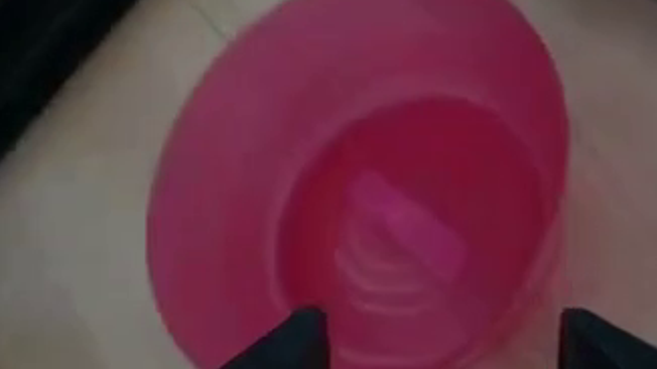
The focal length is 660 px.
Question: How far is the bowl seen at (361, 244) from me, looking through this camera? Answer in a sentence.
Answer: From the viewpoint of this photo, the bowl seen at (361, 244) is 0.212 metres away.

